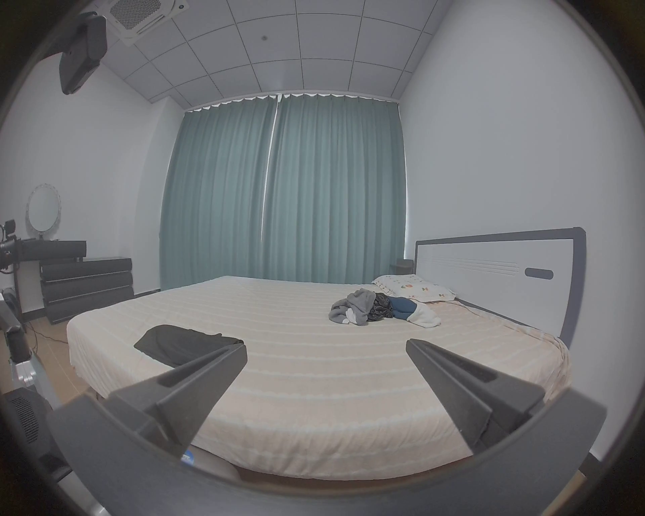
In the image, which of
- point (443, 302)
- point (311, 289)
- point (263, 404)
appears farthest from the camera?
point (311, 289)

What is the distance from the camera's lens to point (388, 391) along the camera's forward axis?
0.329m

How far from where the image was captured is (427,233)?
1.514 metres

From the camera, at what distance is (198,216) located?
1.962 metres

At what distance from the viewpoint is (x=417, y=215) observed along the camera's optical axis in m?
1.703

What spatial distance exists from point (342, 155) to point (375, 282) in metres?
1.529

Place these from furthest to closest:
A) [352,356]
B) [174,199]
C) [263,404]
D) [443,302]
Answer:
[174,199] > [443,302] > [352,356] > [263,404]

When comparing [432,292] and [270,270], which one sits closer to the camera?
[432,292]

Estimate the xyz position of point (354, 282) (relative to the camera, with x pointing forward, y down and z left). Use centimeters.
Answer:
(201.1, 27.8, -37.7)

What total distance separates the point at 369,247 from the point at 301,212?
891mm

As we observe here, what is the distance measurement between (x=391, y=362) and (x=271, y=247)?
1786 millimetres

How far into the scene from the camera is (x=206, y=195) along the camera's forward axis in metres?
1.952

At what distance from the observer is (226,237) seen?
77.83 inches

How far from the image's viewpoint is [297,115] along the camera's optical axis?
1903 mm

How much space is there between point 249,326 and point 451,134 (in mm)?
1868

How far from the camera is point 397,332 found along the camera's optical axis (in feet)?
2.117

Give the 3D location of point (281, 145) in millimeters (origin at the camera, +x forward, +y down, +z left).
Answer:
(1916, -1405, 507)

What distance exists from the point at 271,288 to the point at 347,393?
1.126 m

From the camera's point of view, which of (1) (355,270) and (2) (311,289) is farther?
(1) (355,270)

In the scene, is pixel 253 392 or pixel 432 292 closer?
pixel 253 392

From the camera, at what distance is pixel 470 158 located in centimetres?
86.7

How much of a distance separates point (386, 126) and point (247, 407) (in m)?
2.811

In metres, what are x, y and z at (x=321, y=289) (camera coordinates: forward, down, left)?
(1.448, 0.258, 0.008)
